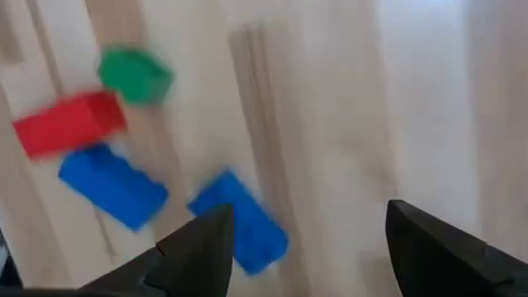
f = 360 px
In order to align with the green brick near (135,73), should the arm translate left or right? left
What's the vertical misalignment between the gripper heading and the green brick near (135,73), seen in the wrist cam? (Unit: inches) 1.1 inches up
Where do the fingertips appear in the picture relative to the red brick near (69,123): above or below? below
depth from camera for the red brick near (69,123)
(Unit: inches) 8.8 inches
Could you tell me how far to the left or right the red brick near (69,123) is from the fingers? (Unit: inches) 5.5 inches left
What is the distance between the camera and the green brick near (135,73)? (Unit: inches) 8.2 inches
